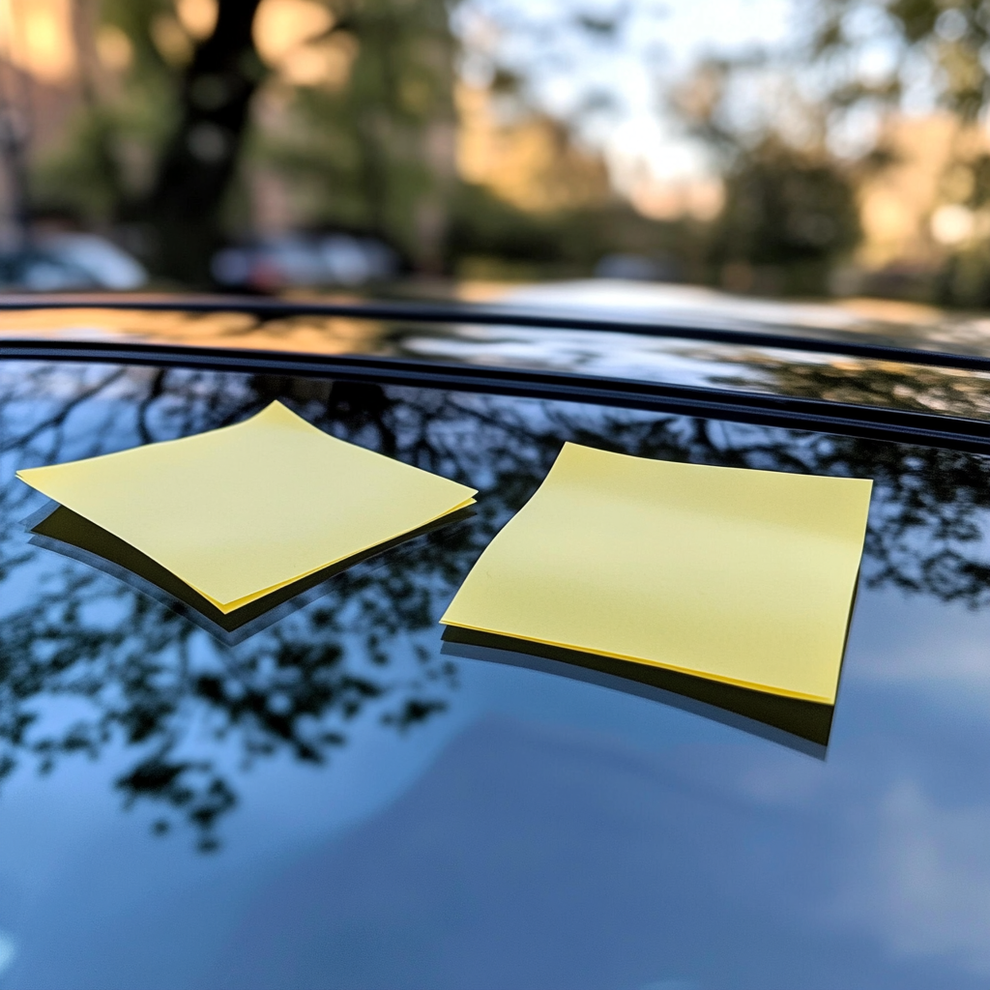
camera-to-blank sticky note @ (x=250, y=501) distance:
300 mm
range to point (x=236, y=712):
286 mm
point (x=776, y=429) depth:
304 mm
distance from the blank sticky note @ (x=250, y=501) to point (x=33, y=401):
60 mm
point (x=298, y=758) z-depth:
284 mm
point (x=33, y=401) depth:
311 mm
